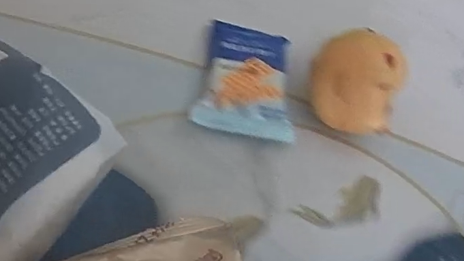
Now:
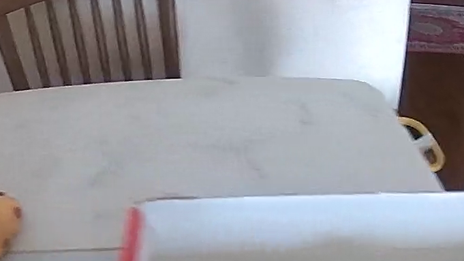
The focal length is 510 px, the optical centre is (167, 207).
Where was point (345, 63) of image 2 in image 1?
out of view
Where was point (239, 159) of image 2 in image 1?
out of view
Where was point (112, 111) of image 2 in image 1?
[445, 3]
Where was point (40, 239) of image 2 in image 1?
[410, 127]
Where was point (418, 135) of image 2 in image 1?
out of view
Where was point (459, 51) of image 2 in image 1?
out of view
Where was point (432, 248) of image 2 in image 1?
out of view
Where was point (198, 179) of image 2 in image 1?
out of view
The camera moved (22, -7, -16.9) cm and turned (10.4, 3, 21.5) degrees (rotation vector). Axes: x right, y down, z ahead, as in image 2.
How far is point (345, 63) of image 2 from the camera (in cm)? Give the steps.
Match in image 1: out of view, so can't triangulate
Depth ≈ 122.3 cm
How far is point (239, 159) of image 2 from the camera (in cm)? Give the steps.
Match in image 1: out of view, so can't triangulate
Depth ≈ 49.1 cm
